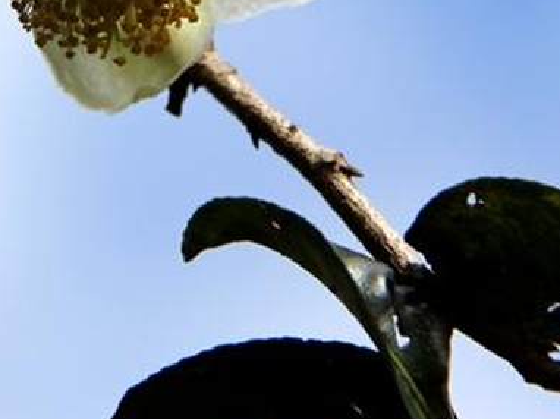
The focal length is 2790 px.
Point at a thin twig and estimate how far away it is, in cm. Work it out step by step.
Pixel: (308, 163)
Endpoints: (201, 59), (422, 274)
Size in pixels = √((422 − 201)² + (274 − 59)²) = 308 px
Real size ≈ 2.4 cm
Depth = focal length × real size ÷ size in pixels = 2790 × 2.4 ÷ 308 = 21.7 cm
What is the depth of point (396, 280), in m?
0.215
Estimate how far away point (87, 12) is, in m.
0.233
